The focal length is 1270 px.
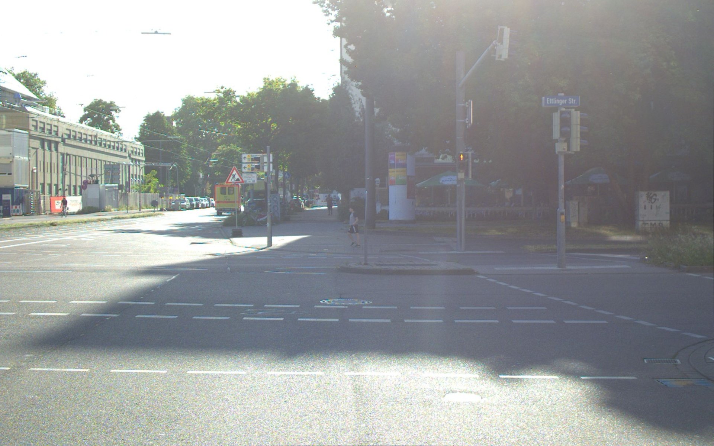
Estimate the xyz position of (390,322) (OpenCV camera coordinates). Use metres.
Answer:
(0.46, 1.32, 16.37)

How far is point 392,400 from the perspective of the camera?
10.1m

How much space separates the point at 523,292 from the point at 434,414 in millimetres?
11487

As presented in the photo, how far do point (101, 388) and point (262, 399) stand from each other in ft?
4.40

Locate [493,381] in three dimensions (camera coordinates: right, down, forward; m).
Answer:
(1.24, 1.45, 11.37)

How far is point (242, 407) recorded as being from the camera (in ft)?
31.4

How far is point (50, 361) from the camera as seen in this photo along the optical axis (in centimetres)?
1213

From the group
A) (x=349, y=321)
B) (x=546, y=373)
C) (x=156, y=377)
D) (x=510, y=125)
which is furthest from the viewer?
(x=510, y=125)

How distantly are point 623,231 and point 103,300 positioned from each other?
31207mm

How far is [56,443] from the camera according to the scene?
8.09m

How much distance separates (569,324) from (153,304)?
597 centimetres

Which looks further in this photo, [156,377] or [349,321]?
[349,321]

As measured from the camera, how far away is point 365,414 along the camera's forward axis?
30.8 feet

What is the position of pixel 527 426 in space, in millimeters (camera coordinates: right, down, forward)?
(1234, 1473, 9077)

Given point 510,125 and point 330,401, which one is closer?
point 330,401

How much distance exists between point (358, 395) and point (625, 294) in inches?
433

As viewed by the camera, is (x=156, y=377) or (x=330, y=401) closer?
(x=330, y=401)

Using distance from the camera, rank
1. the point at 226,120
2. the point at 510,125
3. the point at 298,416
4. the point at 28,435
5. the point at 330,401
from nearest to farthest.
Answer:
the point at 28,435 → the point at 298,416 → the point at 330,401 → the point at 510,125 → the point at 226,120

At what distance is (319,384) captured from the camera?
10.8m

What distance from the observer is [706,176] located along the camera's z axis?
72.3 m

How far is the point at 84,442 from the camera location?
8.17m

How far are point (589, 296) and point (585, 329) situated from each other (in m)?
4.41

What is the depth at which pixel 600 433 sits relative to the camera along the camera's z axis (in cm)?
878
